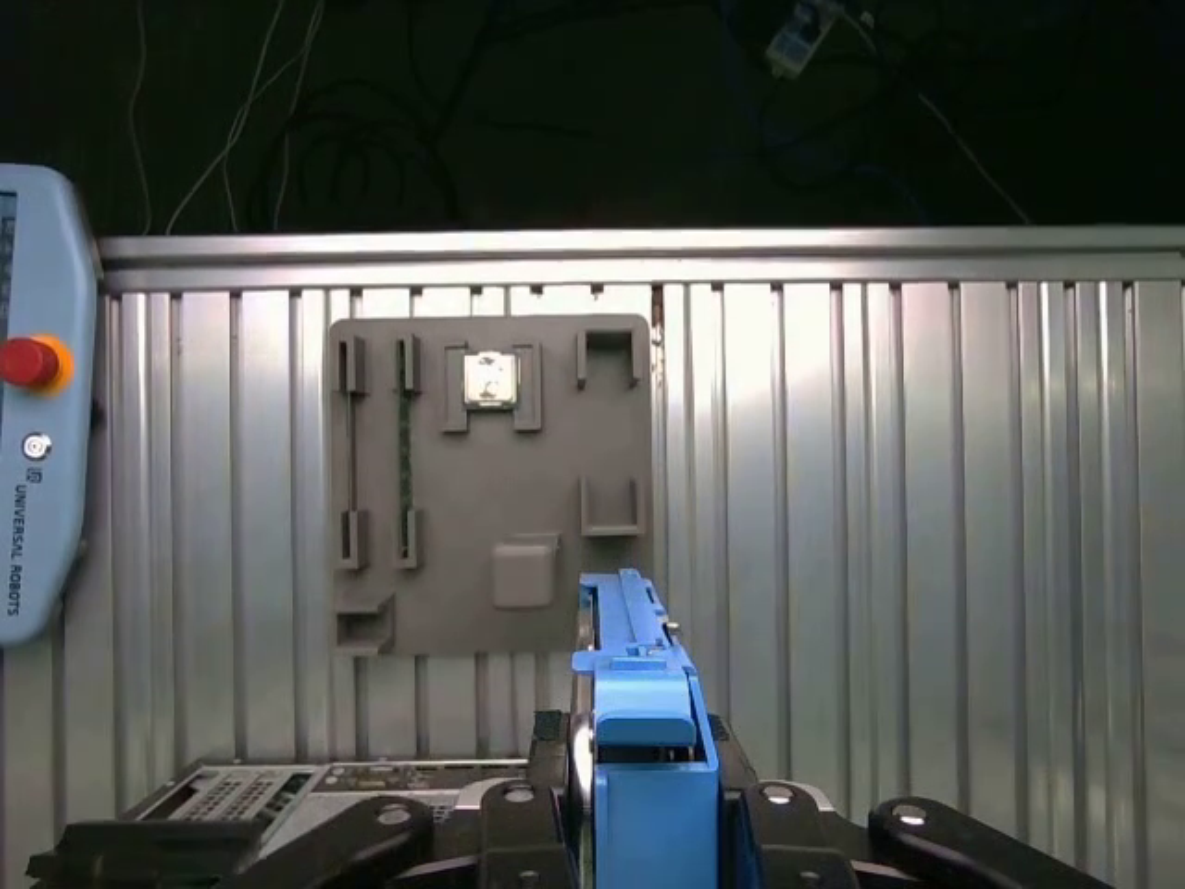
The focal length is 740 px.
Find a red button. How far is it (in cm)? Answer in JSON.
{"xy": [30, 362], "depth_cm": 42.2}
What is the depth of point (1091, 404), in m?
0.48
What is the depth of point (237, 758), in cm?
47.3
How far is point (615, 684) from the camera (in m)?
0.13
